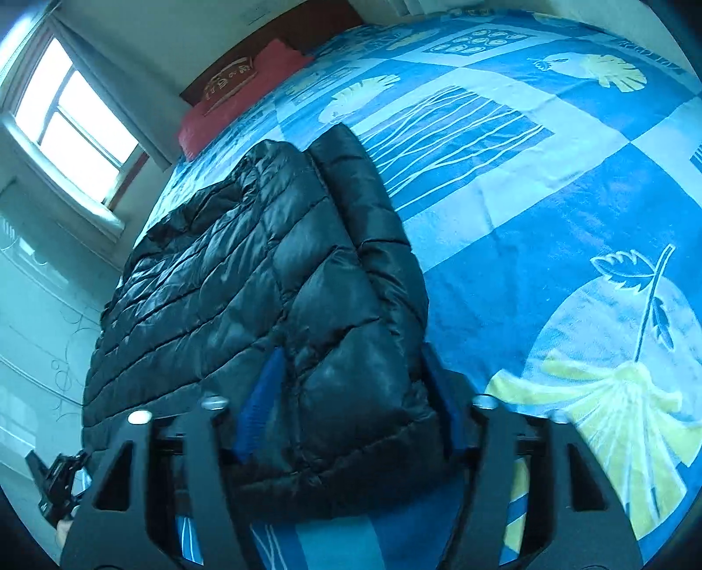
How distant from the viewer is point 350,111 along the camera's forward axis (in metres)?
0.30

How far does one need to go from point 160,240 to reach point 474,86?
39.7 cm

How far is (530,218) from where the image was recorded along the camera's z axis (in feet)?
0.38

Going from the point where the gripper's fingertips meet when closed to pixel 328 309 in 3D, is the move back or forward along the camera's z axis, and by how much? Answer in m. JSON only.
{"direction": "back", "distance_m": 0.022}

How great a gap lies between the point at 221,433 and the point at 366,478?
52 millimetres

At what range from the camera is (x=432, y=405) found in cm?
7.9

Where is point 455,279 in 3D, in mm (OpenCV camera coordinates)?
(49, -2, 124)

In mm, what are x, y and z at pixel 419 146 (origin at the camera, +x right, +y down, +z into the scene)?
(52, -108, 187)

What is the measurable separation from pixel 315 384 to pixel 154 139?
191.2 centimetres

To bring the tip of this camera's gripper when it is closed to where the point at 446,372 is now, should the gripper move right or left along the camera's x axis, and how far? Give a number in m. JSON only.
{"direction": "right", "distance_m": 0.032}

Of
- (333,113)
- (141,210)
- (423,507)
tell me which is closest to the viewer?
(423,507)

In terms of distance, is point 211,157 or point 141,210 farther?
point 141,210

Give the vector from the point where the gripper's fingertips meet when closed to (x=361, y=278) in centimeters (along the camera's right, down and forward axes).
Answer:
(0.3, -3.9, -1.7)

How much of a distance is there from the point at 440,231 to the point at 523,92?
0.17 metres

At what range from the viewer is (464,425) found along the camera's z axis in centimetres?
6.2

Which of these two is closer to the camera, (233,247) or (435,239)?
(435,239)

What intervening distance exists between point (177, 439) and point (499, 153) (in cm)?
21.2

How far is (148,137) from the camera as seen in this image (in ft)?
3.81

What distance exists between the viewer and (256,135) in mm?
497

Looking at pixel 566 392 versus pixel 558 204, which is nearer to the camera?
pixel 566 392

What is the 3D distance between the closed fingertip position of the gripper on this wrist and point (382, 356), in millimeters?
42

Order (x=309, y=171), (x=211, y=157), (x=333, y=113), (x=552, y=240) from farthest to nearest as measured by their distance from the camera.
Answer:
(x=211, y=157) > (x=333, y=113) > (x=309, y=171) > (x=552, y=240)

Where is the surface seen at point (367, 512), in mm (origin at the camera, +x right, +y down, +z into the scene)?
(6, 90, 78)

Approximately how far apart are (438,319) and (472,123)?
159 millimetres

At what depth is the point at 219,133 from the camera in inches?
39.83

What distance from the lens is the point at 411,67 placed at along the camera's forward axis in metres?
0.30

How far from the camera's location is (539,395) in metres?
0.08
